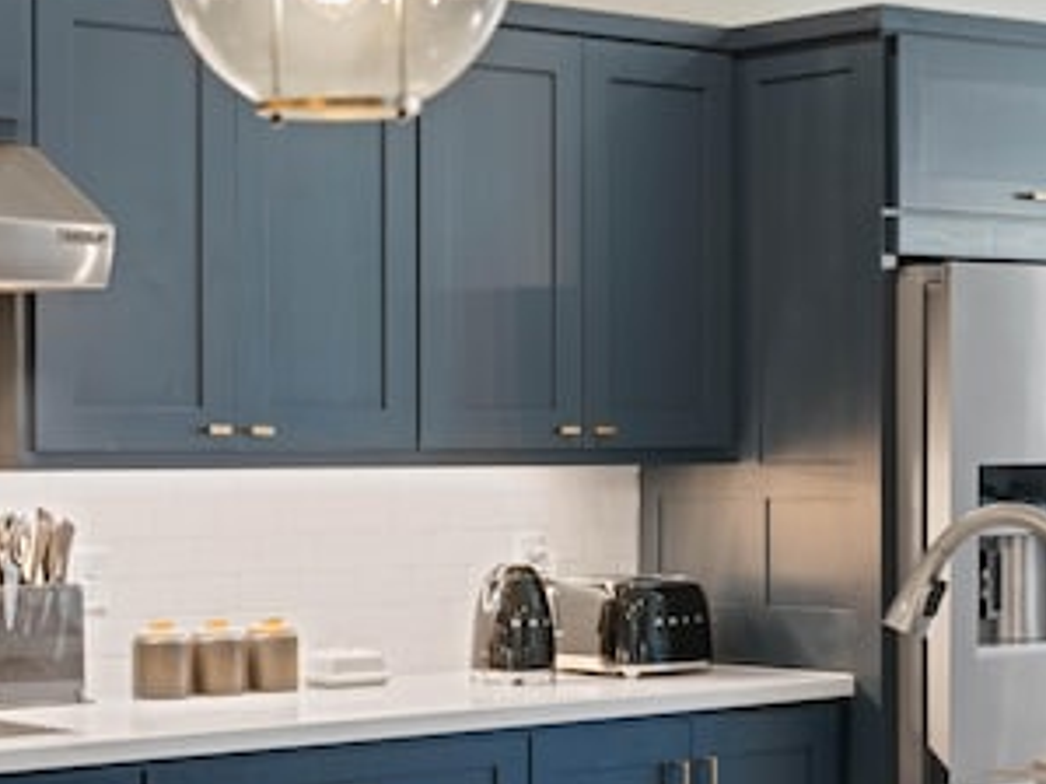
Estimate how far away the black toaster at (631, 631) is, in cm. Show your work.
Endpoints: (554, 626), (712, 624)
Physical span: about 33.3 cm
Span in pixels = sqrt((712 - 554)^2 + (626 - 624)^2) = 158 px
Focal length: about 2850 px
Distance = focal length * physical span / span in pixels = 2850 * 33.3 / 158 = 600.7 cm
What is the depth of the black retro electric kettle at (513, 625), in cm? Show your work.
Endpoints: (514, 562), (514, 674)
Physical span: about 23.5 cm
Span in pixels = 674 - 562 = 112 px
Distance = focal length * physical span / span in pixels = 2850 * 23.5 / 112 = 598.0 cm
